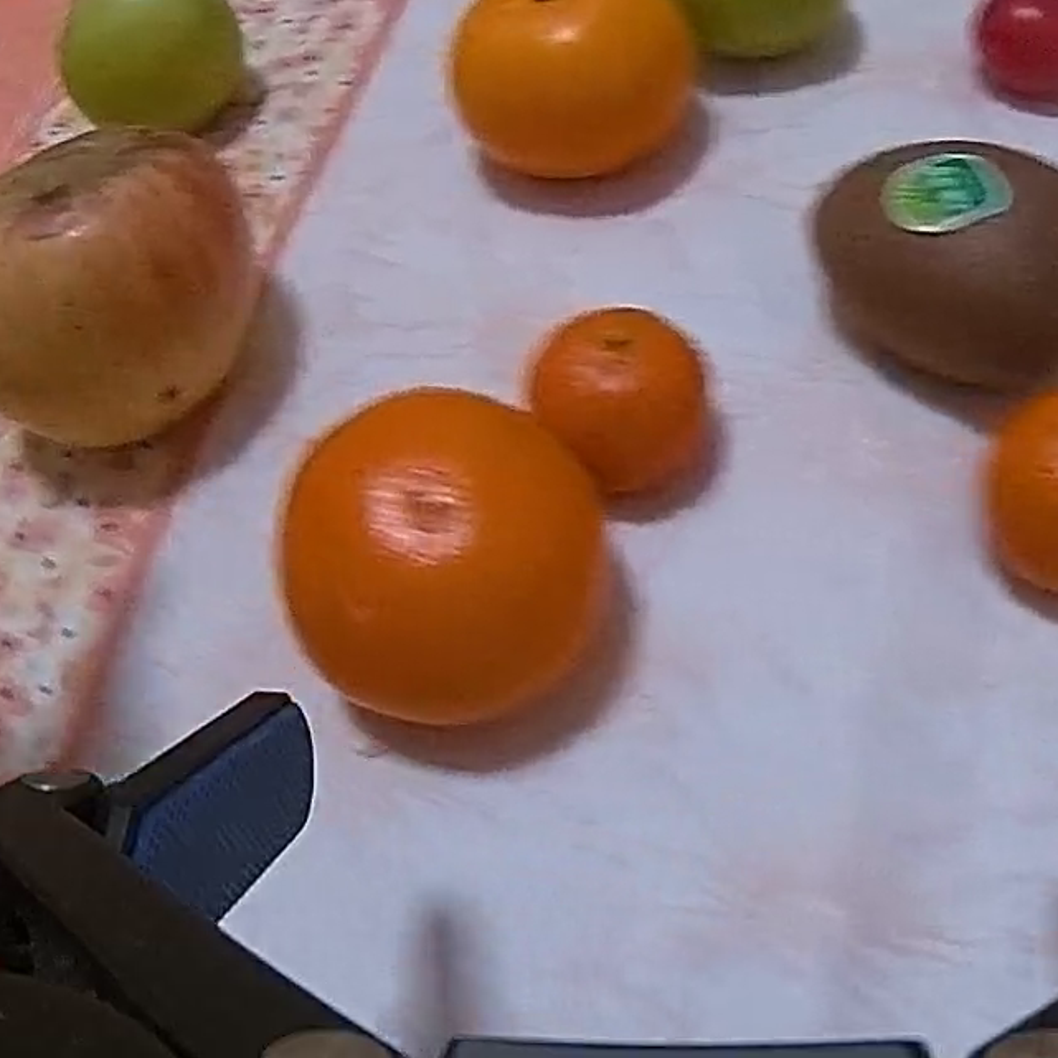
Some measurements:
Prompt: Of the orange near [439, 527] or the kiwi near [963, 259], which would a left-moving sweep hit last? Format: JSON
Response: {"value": "the orange"}

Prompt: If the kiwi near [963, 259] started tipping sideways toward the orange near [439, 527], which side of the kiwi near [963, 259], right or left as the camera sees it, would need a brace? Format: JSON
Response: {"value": "left"}

